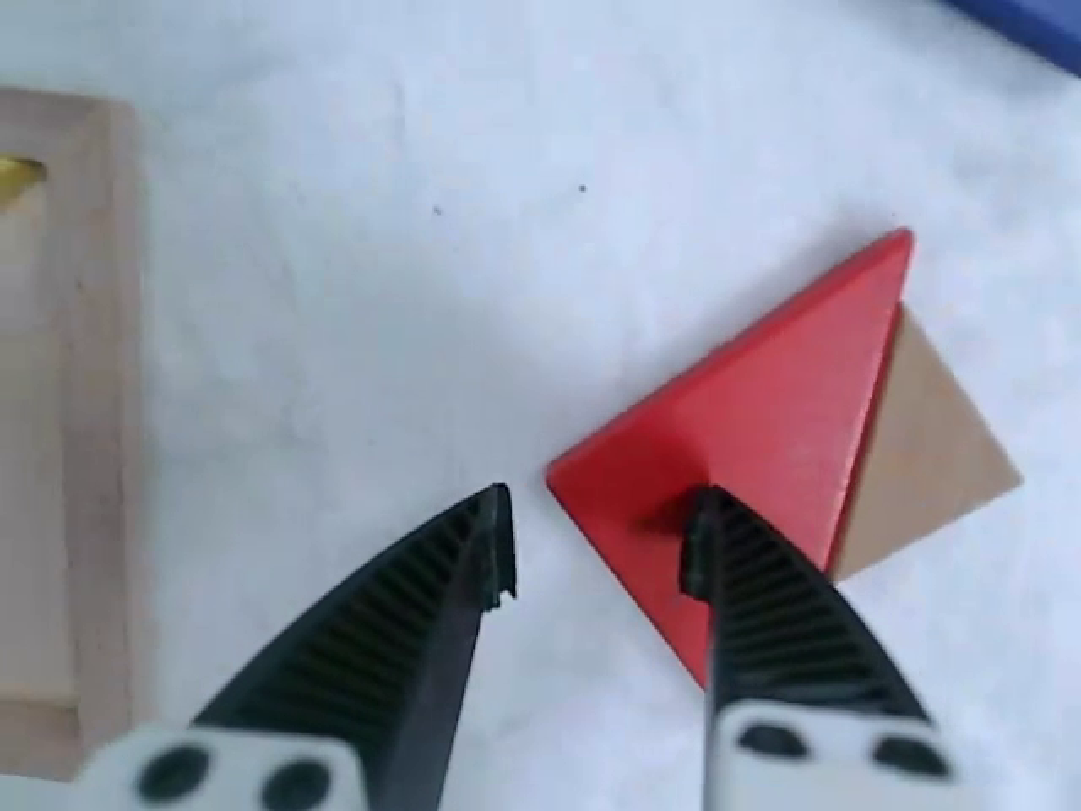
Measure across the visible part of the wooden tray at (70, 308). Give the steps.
True size ≈ 13.6 cm
Opposite edges: (69, 97), (69, 776)
Size in pixels = 776 - 97 = 679 px
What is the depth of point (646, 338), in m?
0.136
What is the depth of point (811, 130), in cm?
12.5
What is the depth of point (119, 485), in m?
0.144
